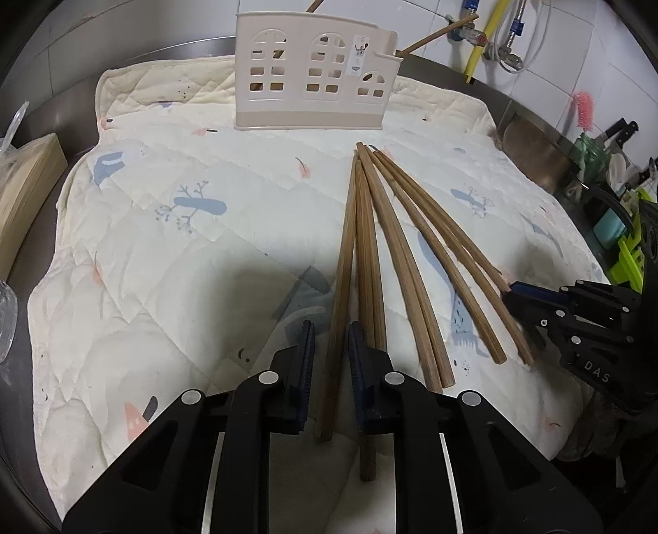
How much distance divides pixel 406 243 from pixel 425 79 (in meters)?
0.398

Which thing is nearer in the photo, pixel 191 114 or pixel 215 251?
pixel 215 251

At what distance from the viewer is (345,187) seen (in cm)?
20.6

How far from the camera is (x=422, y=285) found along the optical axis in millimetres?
150

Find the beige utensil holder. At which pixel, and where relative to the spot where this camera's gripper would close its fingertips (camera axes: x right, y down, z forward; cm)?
(314, 74), offset (-1.8, -23.9, 8.3)

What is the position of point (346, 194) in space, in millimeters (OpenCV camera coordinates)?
(13, -58, 201)

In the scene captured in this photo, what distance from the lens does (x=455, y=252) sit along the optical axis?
0.586 feet

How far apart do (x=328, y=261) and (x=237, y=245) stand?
0.192ft

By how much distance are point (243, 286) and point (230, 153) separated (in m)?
0.152

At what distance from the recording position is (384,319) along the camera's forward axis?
13.6 centimetres

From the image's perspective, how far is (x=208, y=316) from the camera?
0.121 meters

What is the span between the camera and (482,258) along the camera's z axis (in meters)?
0.176

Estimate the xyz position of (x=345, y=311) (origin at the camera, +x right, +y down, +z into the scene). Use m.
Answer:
(0.008, 0.025, 0.137)

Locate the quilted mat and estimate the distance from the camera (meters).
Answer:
(165, 246), 0.141 meters

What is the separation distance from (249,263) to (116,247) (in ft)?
0.346

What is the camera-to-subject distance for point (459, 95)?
1.268ft

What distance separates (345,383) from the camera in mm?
113

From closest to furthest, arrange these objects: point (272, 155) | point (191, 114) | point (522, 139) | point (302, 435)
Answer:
point (302, 435)
point (272, 155)
point (191, 114)
point (522, 139)

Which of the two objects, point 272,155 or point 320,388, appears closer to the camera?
point 320,388
